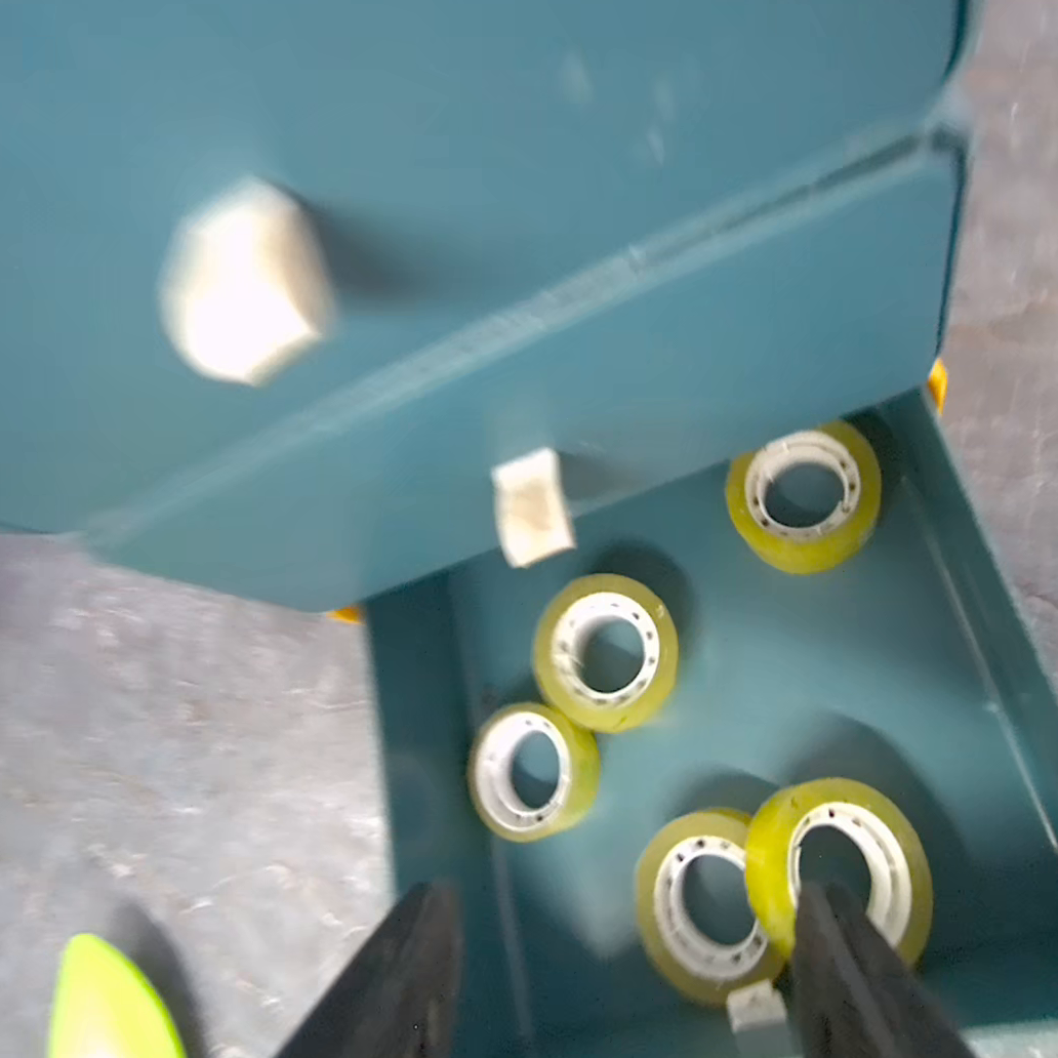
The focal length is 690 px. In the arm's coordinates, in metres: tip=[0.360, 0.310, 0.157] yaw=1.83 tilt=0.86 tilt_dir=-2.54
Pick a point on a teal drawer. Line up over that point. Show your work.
Teal drawer: pixel (869, 670)
Going straight down, the gripper lands at: (764, 864)
Error right in the image ≈ 0.033 m
Error up in the image ≈ 0.053 m
Image right, in the arm's axes = (cos(yaw), sin(yaw)) = (cos(1.83), sin(1.83)) = (-0.256, 0.967)
Image up, in the arm's axes = (-sin(yaw), cos(yaw)) = (-0.967, -0.256)
Move = error right × image right + error up × image up = 0.033 × (-0.256, 0.967) + 0.053 × (-0.967, -0.256) = (-0.060, 0.018) m
New position = tip + move = (0.360, 0.310) + (-0.060, 0.018) = (0.300, 0.328) m
Distance to move = √((-0.060)² + 0.018²) = 0.063 m
Lined up already (within 0.02 m)? 0.063 ≥ 0.02, so no
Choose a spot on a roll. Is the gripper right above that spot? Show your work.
Roll: pixel (801, 551)
Going straight down, the gripper lands at: (764, 864)
Error right in the image ≈ 0.016 m
Error up in the image ≈ 0.088 m
Image right, in the arm's axes = (cos(yaw), sin(yaw)) = (cos(1.83), sin(1.83)) = (-0.256, 0.967)
Image up, in the arm's axes = (-sin(yaw), cos(yaw)) = (-0.967, -0.256)
Move = error right × image right + error up × image up = 0.016 × (-0.256, 0.967) + 0.088 × (-0.967, -0.256) = (-0.089, -0.007) m
New position = tip + move = (0.360, 0.310) + (-0.089, -0.007) = (0.271, 0.303) m
Distance to move = √((-0.089)² + (-0.007)²) = 0.089 m
Lined up (within 0.02 m)? 0.089 ≥ 0.02, so no
